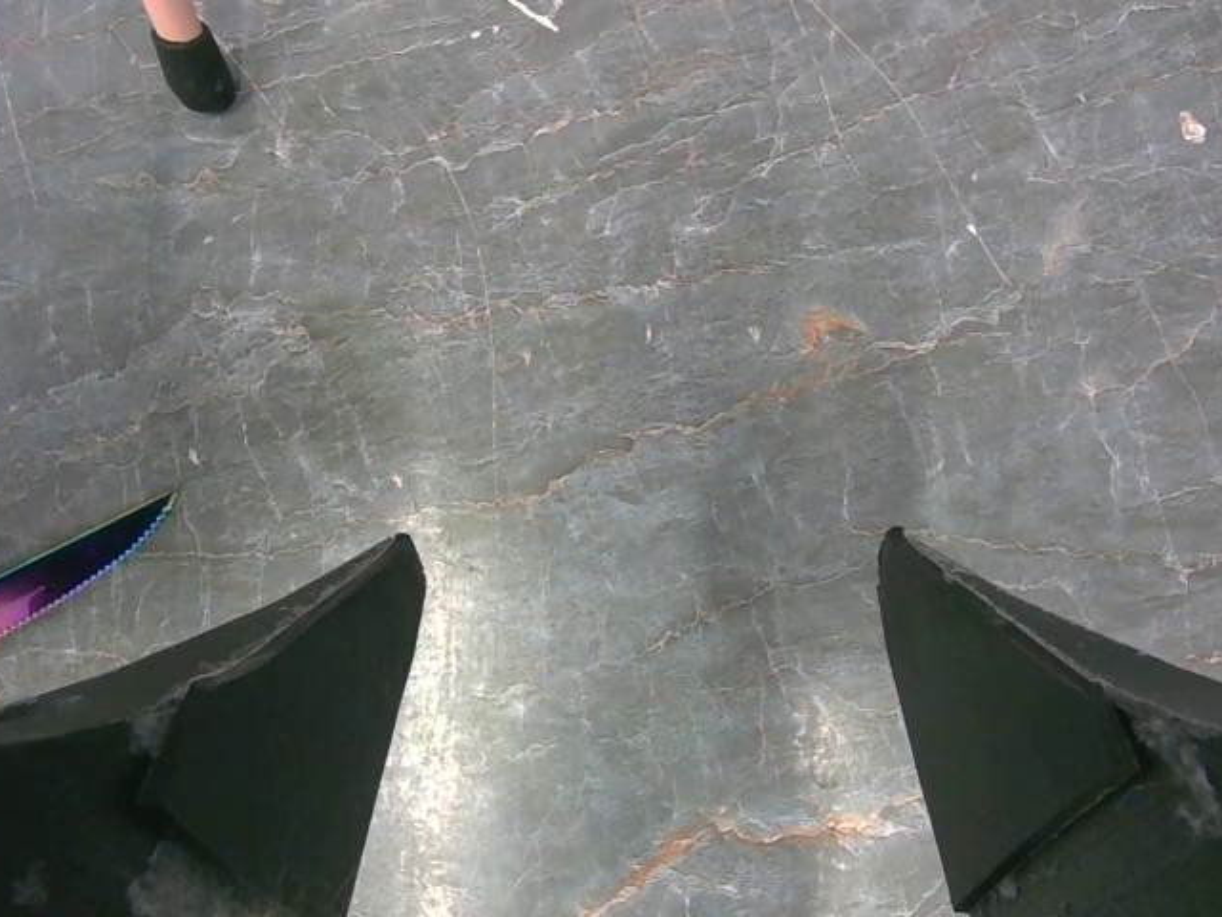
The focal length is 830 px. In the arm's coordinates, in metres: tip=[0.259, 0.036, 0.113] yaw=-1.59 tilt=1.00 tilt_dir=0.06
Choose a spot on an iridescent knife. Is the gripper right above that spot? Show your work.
Iridescent knife: pixel (0, 606)
Where the gripper would land: (693, 552)
Error right in the image ≈ -0.236 m
Error up in the image ≈ -0.019 m
Image right, in the arm's axes = (cos(yaw), sin(yaw)) = (cos(-1.59), sin(-1.59)) = (-0.019, -1.000)
Image up, in the arm's axes = (-sin(yaw), cos(yaw)) = (1.000, -0.019)
Move = error right × image right + error up × image up = -0.236 × (-0.019, -1.000) + (-0.019) × (1.000, -0.019) = (-0.015, 0.236) m
New position = tip + move = (0.259, 0.036) + (-0.015, 0.236) = (0.244, 0.272) m
Distance to move = √((-0.015)² + 0.236²) = 0.236 m
Lined up (within 0.02 m)? 0.236 ≥ 0.02, so no
